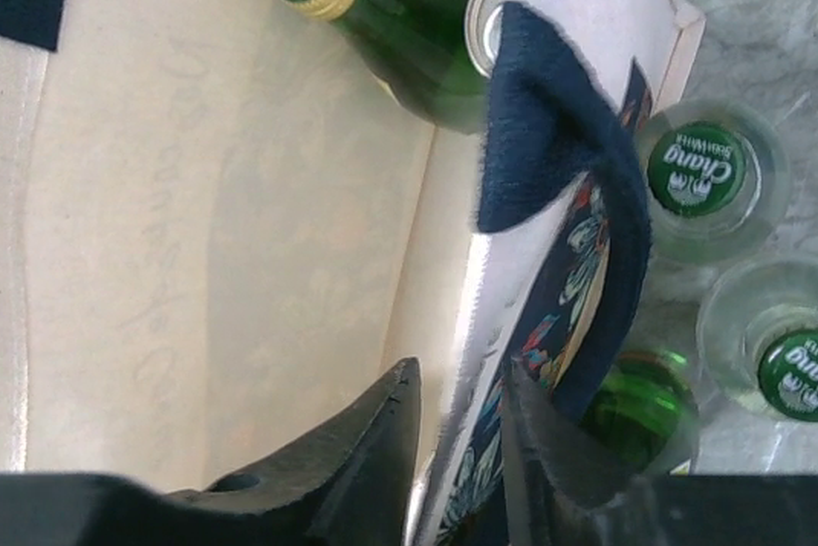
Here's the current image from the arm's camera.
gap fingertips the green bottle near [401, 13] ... 5.9 inches.
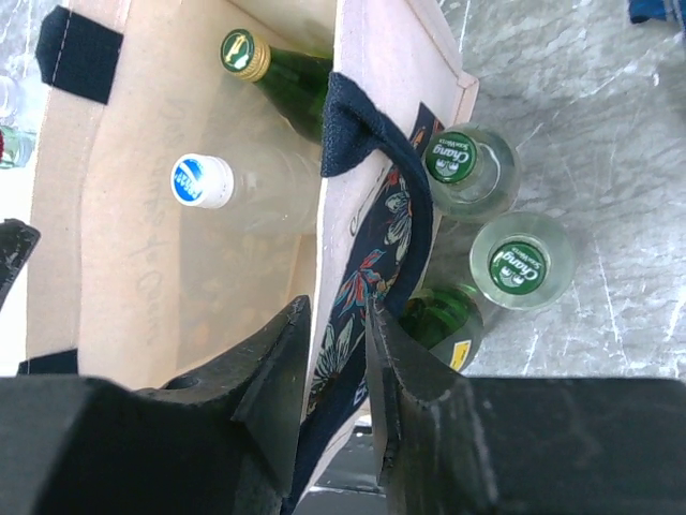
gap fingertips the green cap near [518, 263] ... 4.3 inches.
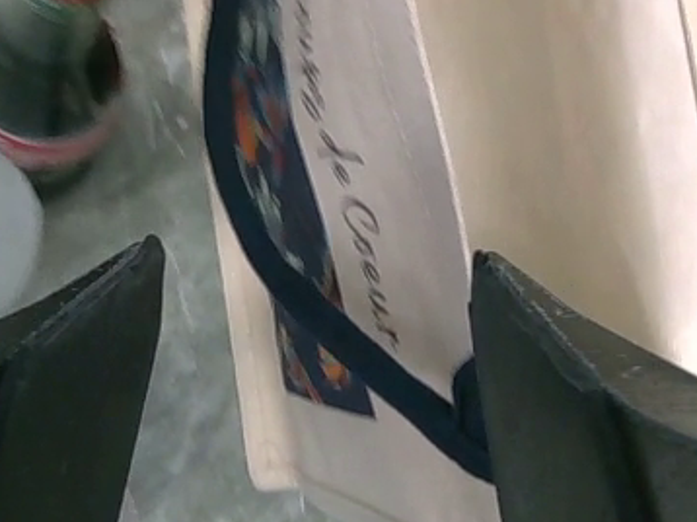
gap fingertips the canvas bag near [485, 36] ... 11.5 inches.
